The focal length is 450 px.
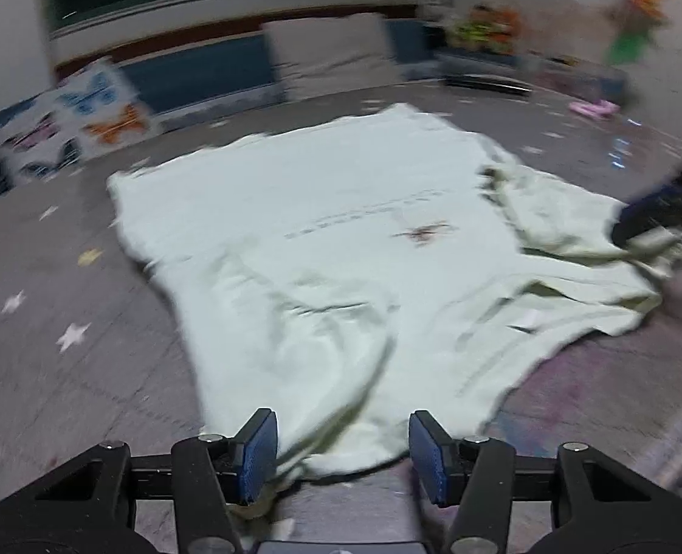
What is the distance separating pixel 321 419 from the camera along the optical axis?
177mm

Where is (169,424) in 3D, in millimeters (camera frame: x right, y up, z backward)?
(-82, -70, -195)

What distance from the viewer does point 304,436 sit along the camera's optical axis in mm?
170

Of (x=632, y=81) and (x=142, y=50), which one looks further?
(x=142, y=50)

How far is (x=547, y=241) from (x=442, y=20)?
2.38 meters

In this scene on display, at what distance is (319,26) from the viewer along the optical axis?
71.65 inches

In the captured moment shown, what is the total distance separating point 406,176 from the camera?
0.41 m

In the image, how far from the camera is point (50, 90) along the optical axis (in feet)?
4.56

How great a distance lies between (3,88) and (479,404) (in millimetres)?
2184

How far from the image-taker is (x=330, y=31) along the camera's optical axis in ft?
6.04

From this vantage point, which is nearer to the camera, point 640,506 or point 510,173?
point 640,506

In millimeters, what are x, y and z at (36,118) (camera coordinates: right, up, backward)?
(-1145, 621, -1331)

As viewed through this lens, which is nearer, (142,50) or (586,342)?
(586,342)

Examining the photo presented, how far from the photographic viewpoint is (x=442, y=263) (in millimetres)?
288

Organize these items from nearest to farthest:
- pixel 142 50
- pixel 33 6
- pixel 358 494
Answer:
pixel 358 494 < pixel 33 6 < pixel 142 50

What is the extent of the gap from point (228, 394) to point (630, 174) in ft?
1.53

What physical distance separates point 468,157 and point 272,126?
28.3 centimetres

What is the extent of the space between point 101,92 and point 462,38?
1.74 metres

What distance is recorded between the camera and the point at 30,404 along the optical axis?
20.5 cm

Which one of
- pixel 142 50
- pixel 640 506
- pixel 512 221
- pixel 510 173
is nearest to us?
pixel 640 506

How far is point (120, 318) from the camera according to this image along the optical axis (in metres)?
0.27

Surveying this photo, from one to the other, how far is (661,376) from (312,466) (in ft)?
0.62

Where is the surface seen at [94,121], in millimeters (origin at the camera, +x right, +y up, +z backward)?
(-911, 590, -1417)
